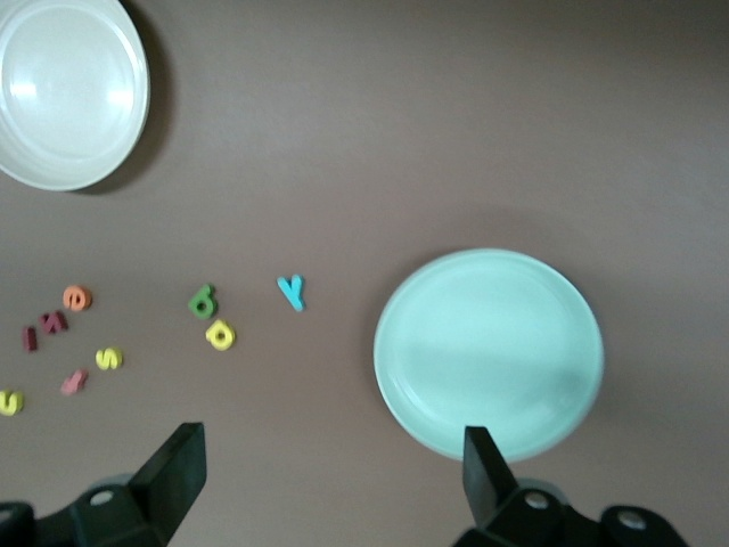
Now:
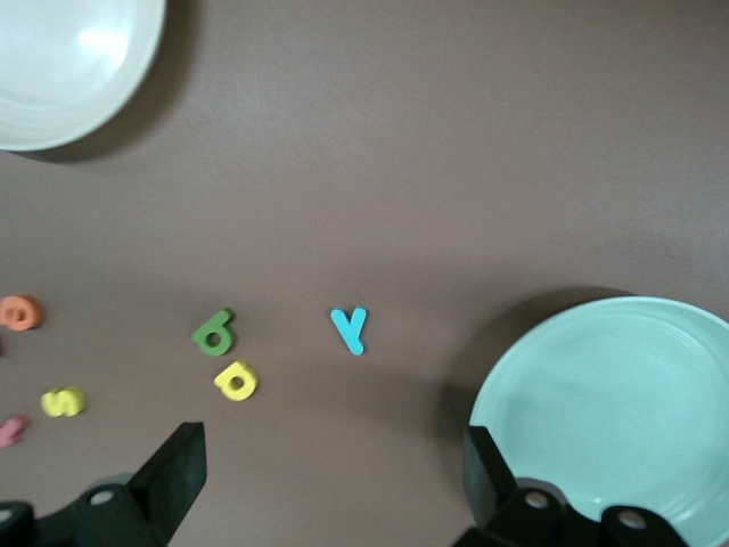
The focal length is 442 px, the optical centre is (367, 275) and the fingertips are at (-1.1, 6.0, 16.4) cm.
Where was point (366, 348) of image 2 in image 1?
[304, 305]
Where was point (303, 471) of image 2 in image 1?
[270, 398]
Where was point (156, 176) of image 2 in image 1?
[156, 198]
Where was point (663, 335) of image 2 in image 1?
[511, 277]
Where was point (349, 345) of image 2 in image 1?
[293, 304]
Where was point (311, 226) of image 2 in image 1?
[260, 221]
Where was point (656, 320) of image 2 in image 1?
[504, 267]
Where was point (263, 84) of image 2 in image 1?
[222, 128]
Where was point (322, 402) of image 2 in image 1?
[279, 346]
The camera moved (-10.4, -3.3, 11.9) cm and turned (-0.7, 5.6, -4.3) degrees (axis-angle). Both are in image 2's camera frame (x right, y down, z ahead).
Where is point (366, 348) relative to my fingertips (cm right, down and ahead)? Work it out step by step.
Same point in image 1: (304, 305)
Lens distortion: small
Corrected for the turn = (304, 305) rotated by (0.7, -5.6, 4.3) degrees = (257, 294)
Disparity in x = 257 - 366 = -109 px
Pixels from centre = 257 - 367 = -110 px
Depth = (focal length * move right - pixels from centre * move ahead) / disparity = (442 * (-10.4) - (-110) * 11.9) / (-109) = (-4596.8 - (-1309)) / (-109) = -3287.8 / (-109) = 30.2 cm
Right of the camera = (x - centre x) * depth / focal length = (366 - 367) * 30.2 / 442 = -0.1 cm
Down from the camera = (y - centre y) * depth / focal length = (348 - 275) * 30.2 / 442 = 5.0 cm
Offset = (right, down, depth) - fingertips = (-0.1, 5.0, 30.2) - (-1.1, 6.0, 16.4) = (1.0, -1.0, 13.8) cm
Between the fingers? no
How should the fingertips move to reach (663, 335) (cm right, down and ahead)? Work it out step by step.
Same point in image 1: (511, 277)
Lens distortion: small
Corrected for the turn = (511, 277) rotated by (0.7, -5.6, 4.3) degrees = (464, 281)
Disparity in x = 464 - 663 = -199 px
Pixels from centre = 464 - 367 = 97 px
Depth = (focal length * move right - pixels from centre * move ahead) / disparity = (442 * (-10.4) - 97 * 11.9) / (-199) = (-4596.8 - 1154.3) / (-199) = -5751.1 / (-199) = 28.9 cm
Right of the camera ≈ 19.6 cm
Down from the camera ≈ 4.0 cm
Offset = (right, down, depth) - fingertips = (19.6, 4.0, 28.9) - (-1.1, 6.0, 16.4) = (20.7, -2.0, 12.5) cm
Between the fingers? no
